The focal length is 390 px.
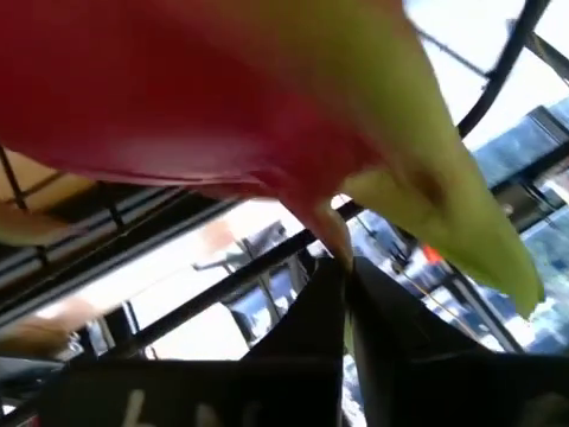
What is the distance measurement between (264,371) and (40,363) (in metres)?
0.340

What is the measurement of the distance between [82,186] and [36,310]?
0.106m

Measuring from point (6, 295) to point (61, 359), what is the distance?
0.365ft

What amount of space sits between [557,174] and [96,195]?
2349 millimetres

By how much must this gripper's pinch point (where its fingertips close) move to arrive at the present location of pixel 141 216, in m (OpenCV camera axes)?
(-0.106, -0.017, 0.144)

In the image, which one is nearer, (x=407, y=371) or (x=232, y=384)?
(x=232, y=384)

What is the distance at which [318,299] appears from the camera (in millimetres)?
77

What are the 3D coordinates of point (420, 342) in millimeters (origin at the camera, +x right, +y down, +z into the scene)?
(22, 20, 60)

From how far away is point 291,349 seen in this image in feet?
0.193

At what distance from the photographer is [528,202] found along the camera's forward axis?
1.630 metres

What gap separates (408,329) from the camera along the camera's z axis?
6.5cm

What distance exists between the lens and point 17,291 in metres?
0.244

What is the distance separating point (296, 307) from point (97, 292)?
26.3 centimetres

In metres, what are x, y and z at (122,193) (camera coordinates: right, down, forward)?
(-0.097, -0.012, 0.234)

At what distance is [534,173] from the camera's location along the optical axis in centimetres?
184.1

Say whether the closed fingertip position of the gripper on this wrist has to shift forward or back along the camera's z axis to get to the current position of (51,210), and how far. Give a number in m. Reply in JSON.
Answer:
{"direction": "forward", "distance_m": 0.109}

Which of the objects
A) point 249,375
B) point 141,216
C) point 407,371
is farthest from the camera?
point 141,216

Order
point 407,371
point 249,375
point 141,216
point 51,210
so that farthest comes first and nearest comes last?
point 141,216 > point 51,210 > point 407,371 > point 249,375

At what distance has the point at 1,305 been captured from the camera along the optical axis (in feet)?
0.803

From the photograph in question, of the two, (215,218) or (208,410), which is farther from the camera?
(215,218)

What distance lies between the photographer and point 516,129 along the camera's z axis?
3.023 metres

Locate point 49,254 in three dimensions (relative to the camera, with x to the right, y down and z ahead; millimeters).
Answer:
(-143, 25, 237)

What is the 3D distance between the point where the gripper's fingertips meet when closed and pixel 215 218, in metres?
0.190

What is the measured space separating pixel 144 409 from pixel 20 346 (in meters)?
0.313

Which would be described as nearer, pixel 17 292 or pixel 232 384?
pixel 232 384

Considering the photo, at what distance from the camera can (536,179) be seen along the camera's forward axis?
1.822 meters
